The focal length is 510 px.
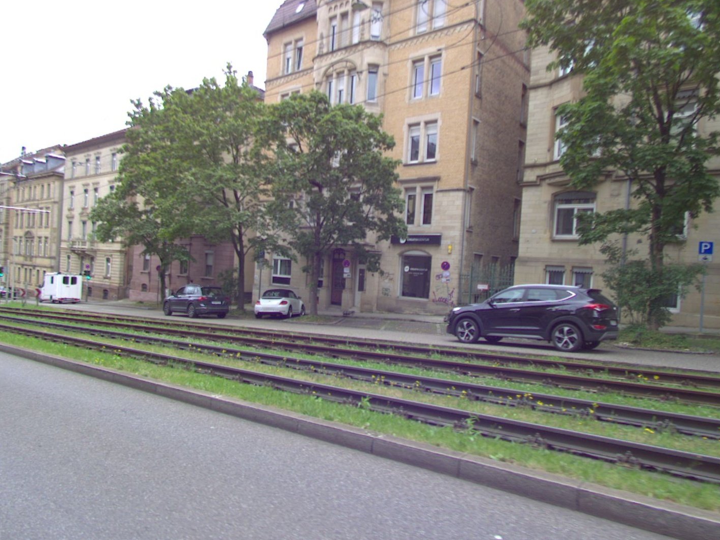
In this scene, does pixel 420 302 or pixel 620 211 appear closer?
pixel 620 211

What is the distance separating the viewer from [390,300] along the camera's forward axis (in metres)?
27.7

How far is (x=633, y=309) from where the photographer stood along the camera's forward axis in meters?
12.1

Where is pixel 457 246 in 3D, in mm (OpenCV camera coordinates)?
(4777, -1123, 25345)

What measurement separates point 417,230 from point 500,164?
610 centimetres

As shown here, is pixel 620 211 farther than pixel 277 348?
Yes

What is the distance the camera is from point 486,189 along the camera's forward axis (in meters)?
27.1

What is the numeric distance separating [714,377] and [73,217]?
5989cm

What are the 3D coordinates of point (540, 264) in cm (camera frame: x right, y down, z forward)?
(789, -23, 2273)

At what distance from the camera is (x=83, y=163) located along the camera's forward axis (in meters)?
53.8

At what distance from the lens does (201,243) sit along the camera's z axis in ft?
128

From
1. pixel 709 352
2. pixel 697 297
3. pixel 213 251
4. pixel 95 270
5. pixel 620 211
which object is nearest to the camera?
pixel 709 352

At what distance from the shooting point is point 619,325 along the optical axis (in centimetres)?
1205

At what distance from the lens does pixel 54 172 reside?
58051 mm

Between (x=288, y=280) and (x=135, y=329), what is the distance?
1740 cm

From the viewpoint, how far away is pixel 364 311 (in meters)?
28.5

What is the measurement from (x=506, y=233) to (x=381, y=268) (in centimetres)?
987

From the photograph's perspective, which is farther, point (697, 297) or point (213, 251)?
point (213, 251)

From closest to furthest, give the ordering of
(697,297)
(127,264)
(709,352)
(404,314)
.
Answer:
(709,352)
(697,297)
(404,314)
(127,264)

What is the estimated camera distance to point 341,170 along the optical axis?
834 inches

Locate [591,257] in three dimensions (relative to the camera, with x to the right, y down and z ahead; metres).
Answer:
(9.55, -0.52, 21.50)

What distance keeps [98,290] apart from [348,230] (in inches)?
1544

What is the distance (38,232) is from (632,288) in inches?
2617
